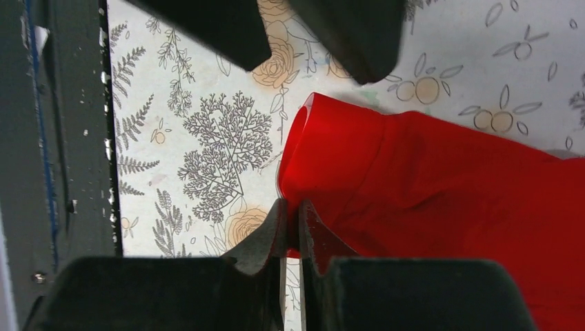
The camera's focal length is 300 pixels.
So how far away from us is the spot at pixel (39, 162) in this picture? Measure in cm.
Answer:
22.9
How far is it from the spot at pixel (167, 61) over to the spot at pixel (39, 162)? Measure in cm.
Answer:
14.1
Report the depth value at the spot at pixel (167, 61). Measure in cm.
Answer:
18.4
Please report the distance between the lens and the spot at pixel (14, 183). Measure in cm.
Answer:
24.0
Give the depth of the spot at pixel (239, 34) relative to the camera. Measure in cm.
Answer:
10.5
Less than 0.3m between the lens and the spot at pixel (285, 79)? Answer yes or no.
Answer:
Yes
